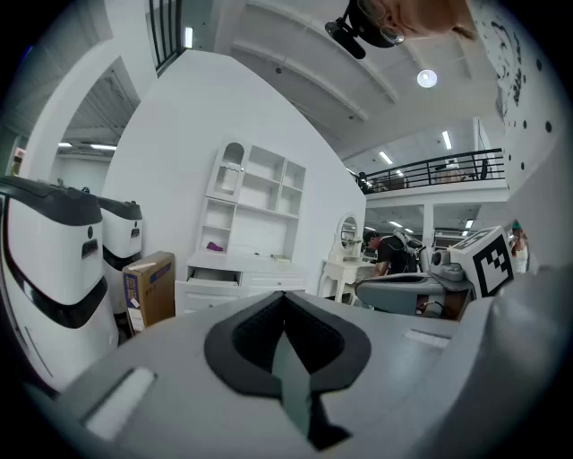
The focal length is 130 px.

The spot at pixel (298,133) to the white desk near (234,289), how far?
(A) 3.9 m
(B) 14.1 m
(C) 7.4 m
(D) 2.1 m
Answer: (D)
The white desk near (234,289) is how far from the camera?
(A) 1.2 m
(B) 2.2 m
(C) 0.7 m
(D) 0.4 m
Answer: (C)
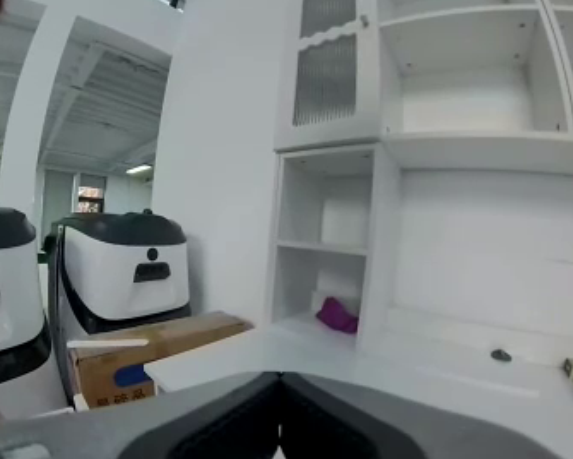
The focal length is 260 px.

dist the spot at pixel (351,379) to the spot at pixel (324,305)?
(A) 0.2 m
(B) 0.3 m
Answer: (B)
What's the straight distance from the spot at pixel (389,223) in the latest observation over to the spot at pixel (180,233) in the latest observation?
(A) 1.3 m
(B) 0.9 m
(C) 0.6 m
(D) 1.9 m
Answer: (B)
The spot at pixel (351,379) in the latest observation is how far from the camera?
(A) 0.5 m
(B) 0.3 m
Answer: (A)
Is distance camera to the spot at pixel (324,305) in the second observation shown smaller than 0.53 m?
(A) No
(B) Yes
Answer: (A)
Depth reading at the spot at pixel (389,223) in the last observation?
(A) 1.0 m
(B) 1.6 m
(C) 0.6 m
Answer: (C)
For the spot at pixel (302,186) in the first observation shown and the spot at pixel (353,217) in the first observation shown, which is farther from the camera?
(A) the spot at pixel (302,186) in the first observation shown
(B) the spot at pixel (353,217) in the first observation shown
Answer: (B)
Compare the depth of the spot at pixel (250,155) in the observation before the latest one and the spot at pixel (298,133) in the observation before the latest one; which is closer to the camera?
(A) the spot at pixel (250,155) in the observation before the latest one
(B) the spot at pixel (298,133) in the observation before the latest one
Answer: (A)
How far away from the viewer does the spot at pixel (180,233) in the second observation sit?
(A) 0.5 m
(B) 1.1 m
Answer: (B)
